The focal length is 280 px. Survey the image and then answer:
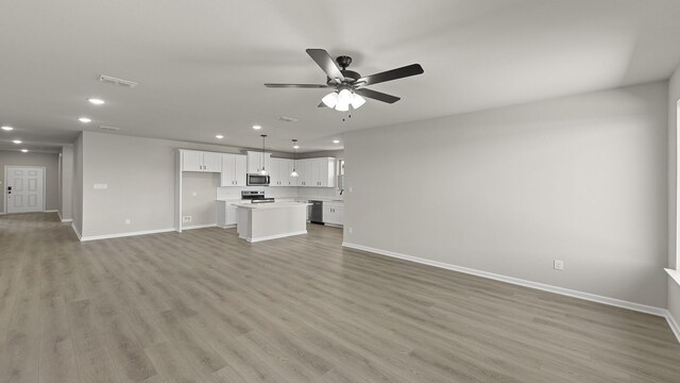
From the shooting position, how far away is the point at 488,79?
2955 millimetres

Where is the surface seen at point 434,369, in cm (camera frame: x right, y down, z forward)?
(69, 131, 210)

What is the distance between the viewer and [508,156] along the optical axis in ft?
13.0

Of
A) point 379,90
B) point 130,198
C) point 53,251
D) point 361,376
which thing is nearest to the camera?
point 361,376

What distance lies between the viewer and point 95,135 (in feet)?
20.7

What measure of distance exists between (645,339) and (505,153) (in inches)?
93.7

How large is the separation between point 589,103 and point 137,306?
18.4 feet

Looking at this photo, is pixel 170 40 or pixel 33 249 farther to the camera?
pixel 33 249

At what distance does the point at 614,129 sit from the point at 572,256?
61.2 inches

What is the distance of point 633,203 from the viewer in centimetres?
314

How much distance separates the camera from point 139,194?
23.1ft

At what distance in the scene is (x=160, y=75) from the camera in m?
2.91

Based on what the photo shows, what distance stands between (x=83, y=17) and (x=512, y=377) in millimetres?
3850

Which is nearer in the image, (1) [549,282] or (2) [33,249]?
(1) [549,282]

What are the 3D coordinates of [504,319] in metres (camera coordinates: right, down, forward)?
(1.67, 1.30, 2.88)

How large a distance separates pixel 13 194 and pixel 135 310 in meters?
12.3

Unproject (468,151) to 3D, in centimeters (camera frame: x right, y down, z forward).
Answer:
(195, -61, 433)

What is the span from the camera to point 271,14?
1.85 m

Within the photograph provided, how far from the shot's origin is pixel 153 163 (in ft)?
23.6

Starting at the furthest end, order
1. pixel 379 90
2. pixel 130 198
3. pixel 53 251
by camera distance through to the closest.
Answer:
pixel 130 198
pixel 53 251
pixel 379 90

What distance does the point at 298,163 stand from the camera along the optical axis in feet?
32.7

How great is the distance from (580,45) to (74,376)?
4.47m

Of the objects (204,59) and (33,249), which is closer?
(204,59)
